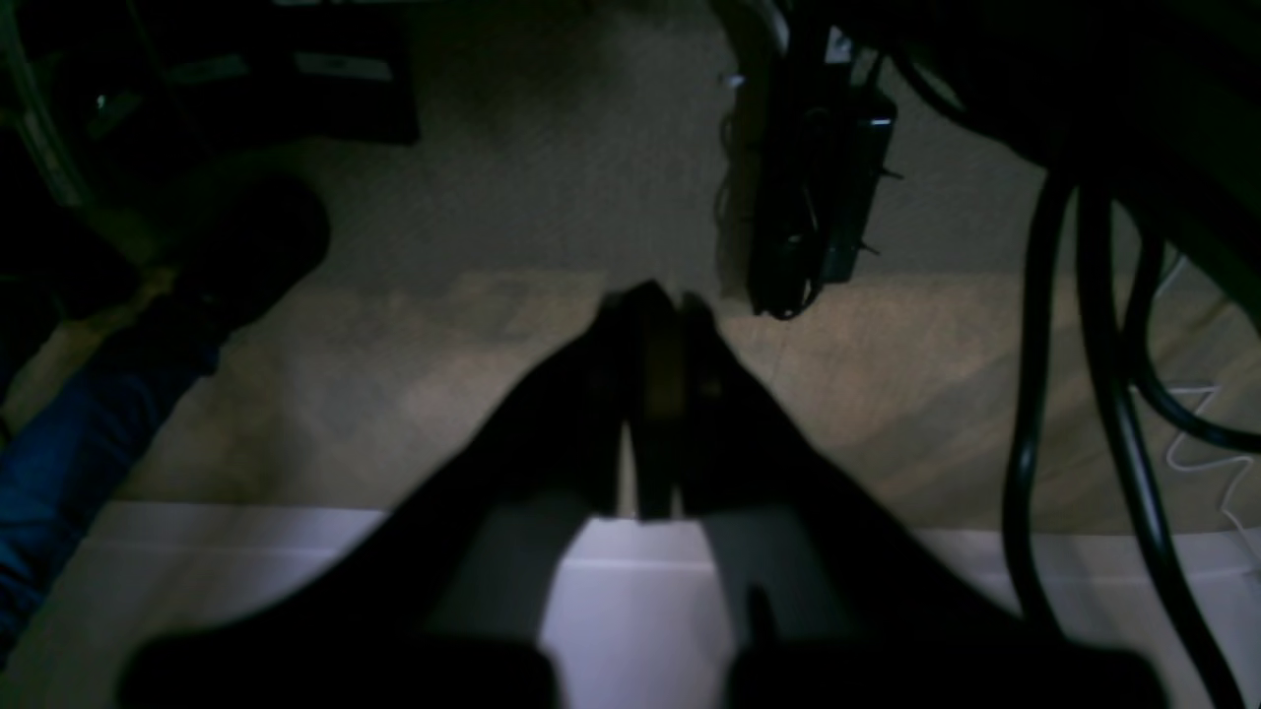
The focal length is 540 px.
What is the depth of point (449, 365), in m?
0.824
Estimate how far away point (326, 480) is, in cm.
106.6
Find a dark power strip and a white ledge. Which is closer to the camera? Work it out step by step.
Dark power strip: pixel (818, 196), depth ≈ 56.9 cm
White ledge: pixel (631, 631), depth ≈ 106.3 cm
Compare the depths: 56.9 < 106.3
Closer: dark power strip
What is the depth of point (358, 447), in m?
0.985
